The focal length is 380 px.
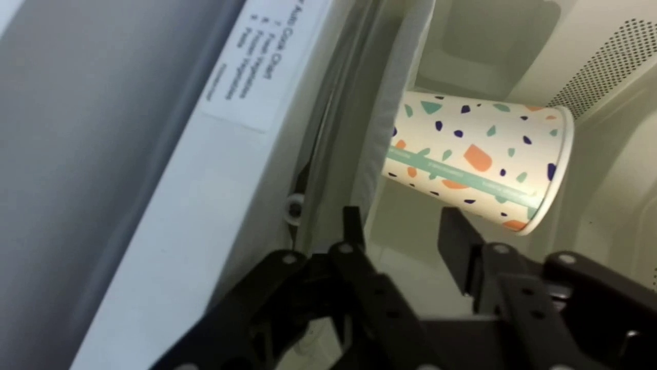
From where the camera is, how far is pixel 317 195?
160mm

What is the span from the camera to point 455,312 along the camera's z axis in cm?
39.6

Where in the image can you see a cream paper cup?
(477, 154)

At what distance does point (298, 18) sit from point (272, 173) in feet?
0.17

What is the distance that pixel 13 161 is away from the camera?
0.287ft

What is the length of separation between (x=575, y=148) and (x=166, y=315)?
0.41 metres

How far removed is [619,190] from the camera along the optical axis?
0.985ft

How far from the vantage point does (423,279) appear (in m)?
0.41

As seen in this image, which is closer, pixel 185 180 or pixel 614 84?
pixel 185 180

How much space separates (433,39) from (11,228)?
1.218 ft

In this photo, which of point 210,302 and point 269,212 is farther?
point 269,212

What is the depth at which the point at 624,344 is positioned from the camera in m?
0.10

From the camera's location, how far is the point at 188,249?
0.11 meters

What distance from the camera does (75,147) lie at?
102 mm

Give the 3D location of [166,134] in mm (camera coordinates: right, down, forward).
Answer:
(-60, -19, 137)

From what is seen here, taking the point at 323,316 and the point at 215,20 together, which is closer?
the point at 323,316

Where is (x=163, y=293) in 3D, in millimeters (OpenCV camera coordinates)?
(-47, 30, 105)

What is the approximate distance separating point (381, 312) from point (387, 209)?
0.34 metres
